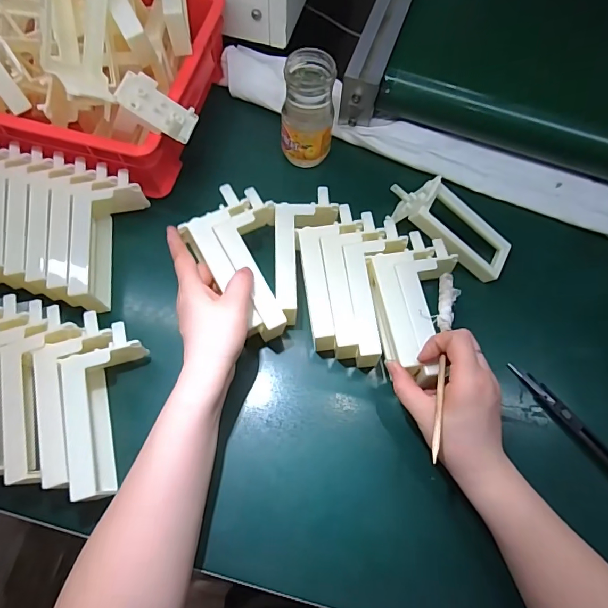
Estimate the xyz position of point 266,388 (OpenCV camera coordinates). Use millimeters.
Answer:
(-37, 86, 431)

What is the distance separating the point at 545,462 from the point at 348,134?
435mm

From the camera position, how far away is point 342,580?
369mm

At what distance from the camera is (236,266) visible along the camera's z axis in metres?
0.410

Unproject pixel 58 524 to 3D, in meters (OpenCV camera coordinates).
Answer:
(-0.219, 0.196, 0.379)

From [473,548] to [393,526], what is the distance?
0.227ft

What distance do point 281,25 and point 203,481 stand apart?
54.2 cm

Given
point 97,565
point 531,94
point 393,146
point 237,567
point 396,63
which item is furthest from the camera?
point 396,63

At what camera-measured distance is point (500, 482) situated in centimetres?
33.4

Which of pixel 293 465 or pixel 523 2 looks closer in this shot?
pixel 293 465

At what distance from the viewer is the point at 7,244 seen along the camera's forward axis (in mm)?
424

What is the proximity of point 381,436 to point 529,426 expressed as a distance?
153 millimetres

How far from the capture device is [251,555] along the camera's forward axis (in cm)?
37.2

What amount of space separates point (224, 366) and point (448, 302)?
219mm

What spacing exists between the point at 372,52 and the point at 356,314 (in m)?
0.311

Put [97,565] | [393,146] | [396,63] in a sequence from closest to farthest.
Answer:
[97,565] < [393,146] < [396,63]

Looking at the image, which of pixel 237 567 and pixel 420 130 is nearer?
pixel 237 567

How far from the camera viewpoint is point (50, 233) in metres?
0.433

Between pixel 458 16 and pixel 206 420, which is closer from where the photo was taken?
pixel 206 420

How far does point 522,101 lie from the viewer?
0.936 meters

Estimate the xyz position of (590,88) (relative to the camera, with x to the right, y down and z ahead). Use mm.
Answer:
(557, -420, 827)

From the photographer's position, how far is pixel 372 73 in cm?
48.1

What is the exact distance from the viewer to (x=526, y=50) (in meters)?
0.925
